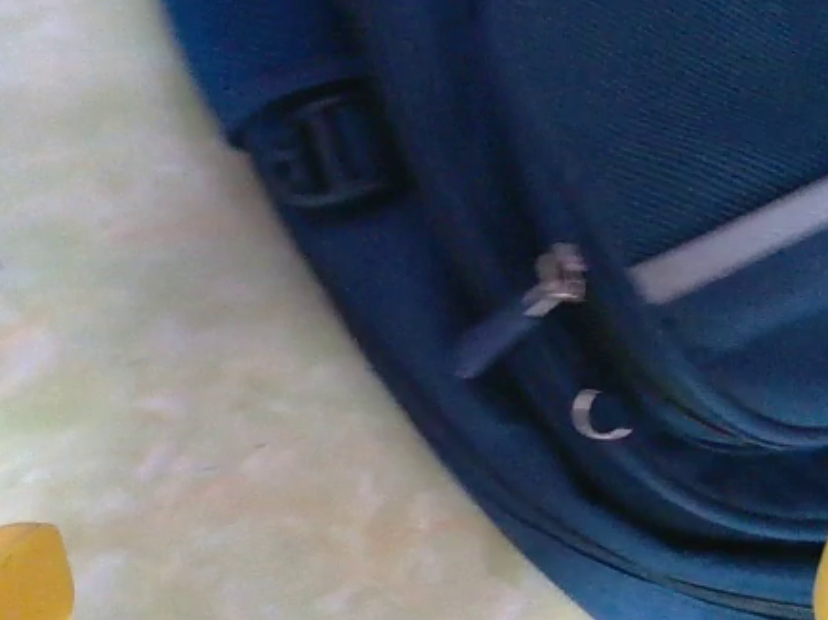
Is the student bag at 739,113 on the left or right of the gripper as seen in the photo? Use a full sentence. With the gripper as reference, the student bag at 739,113 sits to the right.
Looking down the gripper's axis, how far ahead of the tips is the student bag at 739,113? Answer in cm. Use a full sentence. In the gripper's forward direction, the gap from the tips to the student bag at 739,113 measures 11.5 cm.
